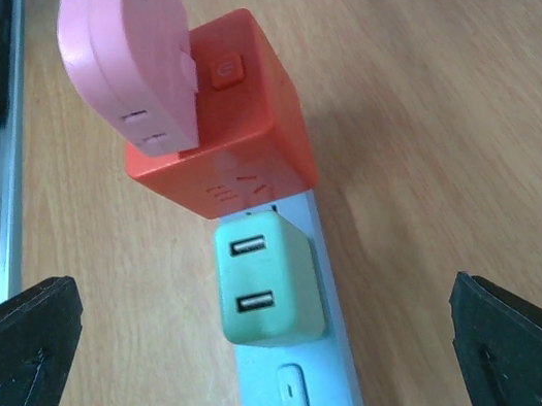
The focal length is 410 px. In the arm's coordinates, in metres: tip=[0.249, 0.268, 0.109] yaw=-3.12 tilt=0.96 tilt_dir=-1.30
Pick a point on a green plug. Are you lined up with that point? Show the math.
Green plug: pixel (269, 283)
Spot straight below the gripper: (298, 312)
Offset right in the image ~ -0.008 m
Offset up in the image ~ 0.008 m
Image right, in the arm's axes = (cos(yaw), sin(yaw)) = (cos(-3.12), sin(-3.12)) = (-1.000, -0.022)
Image up, in the arm's axes = (-sin(yaw), cos(yaw)) = (0.022, -1.000)
Move = offset right * image right + offset up * image up = -0.008 * (-1.000, -0.022) + 0.008 * (0.022, -1.000) = (0.008, -0.008) m
Target = tip + move = (0.249, 0.268) + (0.008, -0.008) = (0.257, 0.260) m
Distance to move = sqrt(0.008**2 + (-0.008)**2) = 0.011 m
Lined up (within 0.02 m)? 0.011 < 0.02, so yes
